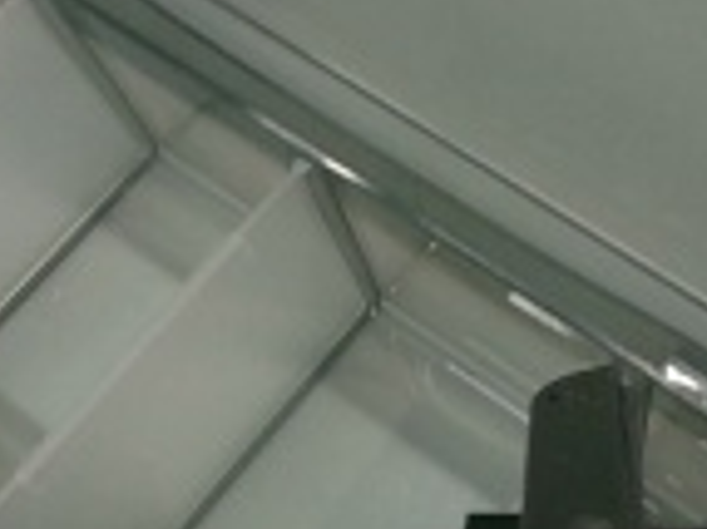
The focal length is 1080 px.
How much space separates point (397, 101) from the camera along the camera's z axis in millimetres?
182

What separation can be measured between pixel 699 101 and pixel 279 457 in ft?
0.287

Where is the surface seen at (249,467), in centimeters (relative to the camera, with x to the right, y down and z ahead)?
(-1.5, 3.1, 16.6)

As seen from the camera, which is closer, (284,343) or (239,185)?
(284,343)

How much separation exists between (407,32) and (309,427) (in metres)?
0.069

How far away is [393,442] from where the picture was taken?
0.163m

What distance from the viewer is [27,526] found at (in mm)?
132

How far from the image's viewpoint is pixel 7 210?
0.576 feet

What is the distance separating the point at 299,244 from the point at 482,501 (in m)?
0.046

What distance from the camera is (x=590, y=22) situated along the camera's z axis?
7.21 inches

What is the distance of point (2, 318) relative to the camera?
0.611 feet

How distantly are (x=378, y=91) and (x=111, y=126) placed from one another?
0.137 ft

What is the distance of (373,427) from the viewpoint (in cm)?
16.4

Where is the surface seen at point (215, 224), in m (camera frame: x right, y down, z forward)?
(-0.021, -0.006, 0.186)

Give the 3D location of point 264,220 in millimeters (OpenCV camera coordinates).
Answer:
(-10, -5, 136)

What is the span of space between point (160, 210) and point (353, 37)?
0.141 feet

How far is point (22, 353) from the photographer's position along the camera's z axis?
0.601 ft

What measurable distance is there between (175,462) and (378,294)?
40 millimetres

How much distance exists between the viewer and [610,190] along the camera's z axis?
0.168m
